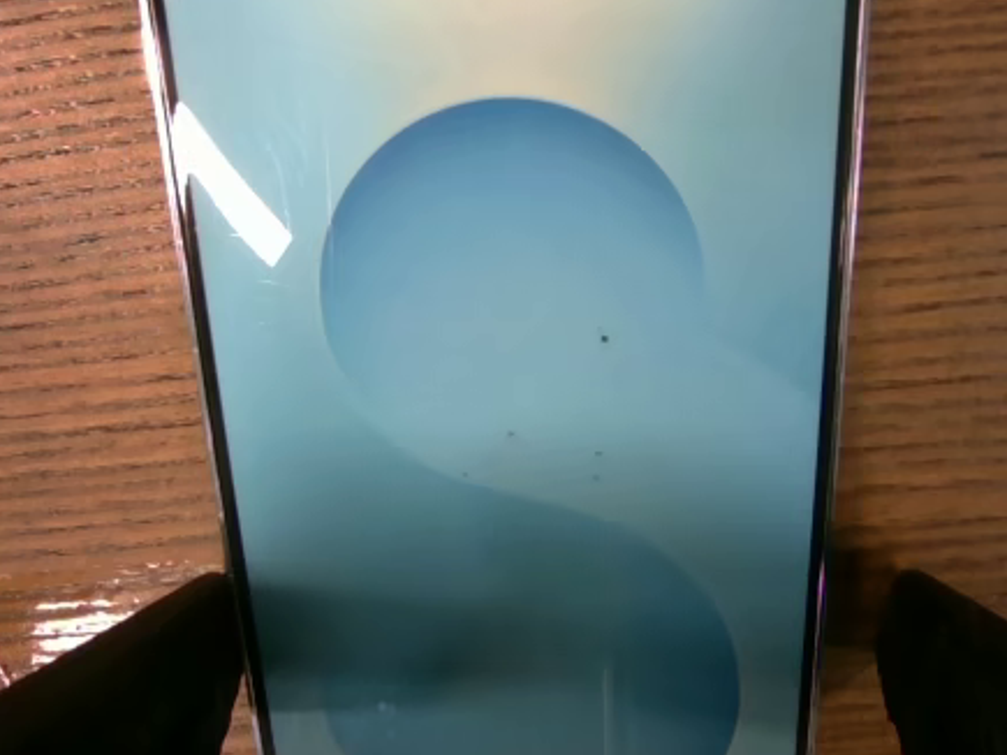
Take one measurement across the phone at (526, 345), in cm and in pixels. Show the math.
Actual span ≈ 7.2 cm
Edges: (200, 345), (841, 345)
Span in pixels = 841 - 200 = 641 px
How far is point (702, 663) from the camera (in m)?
0.093
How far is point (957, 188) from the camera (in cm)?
8.5
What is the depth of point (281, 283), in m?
0.080
